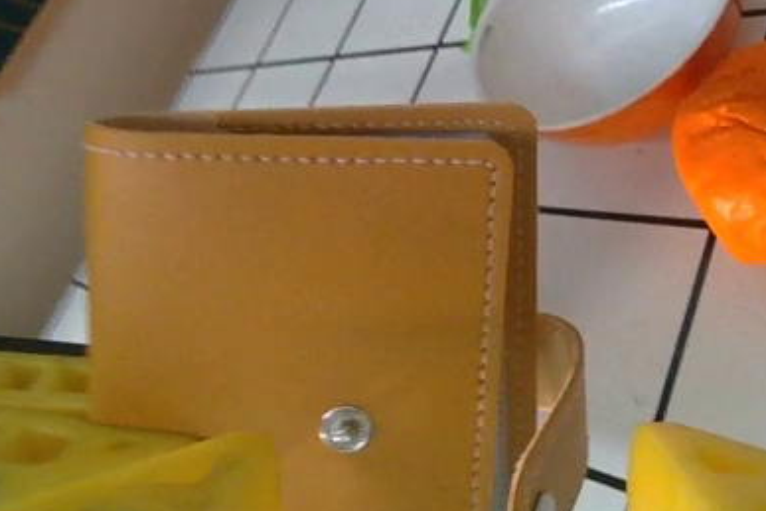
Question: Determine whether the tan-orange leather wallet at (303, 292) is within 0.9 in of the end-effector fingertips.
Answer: No

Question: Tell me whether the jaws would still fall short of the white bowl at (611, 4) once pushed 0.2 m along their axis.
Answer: Yes

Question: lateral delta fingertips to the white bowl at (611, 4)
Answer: Right 0.077 m

